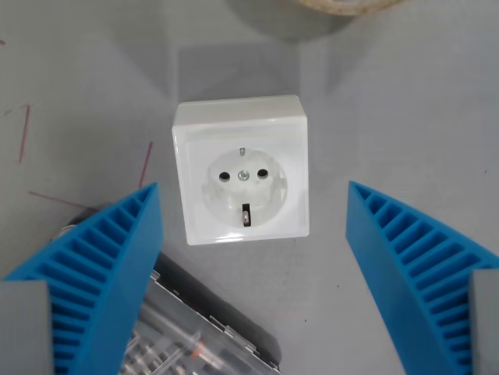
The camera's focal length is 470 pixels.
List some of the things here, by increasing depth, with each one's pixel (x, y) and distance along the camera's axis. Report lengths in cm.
1. white power socket: [242, 164], 22.9 cm
2. clear plastic box: [168, 337], 29.0 cm

